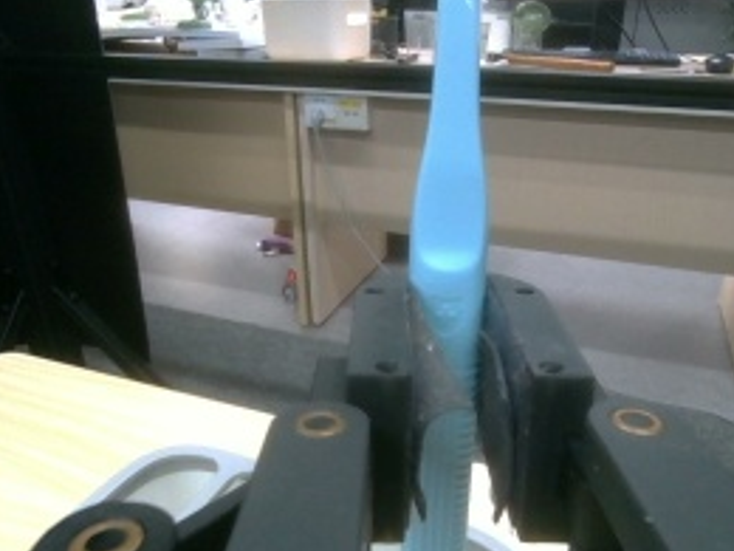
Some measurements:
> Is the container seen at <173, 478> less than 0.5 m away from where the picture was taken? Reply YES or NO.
YES
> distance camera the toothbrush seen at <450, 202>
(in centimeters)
9.5 cm
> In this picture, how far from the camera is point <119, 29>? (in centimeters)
173.7 cm
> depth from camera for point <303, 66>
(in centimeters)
109.5 cm
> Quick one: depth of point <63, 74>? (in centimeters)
114.3 cm
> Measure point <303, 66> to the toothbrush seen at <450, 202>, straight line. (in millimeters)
1069 mm
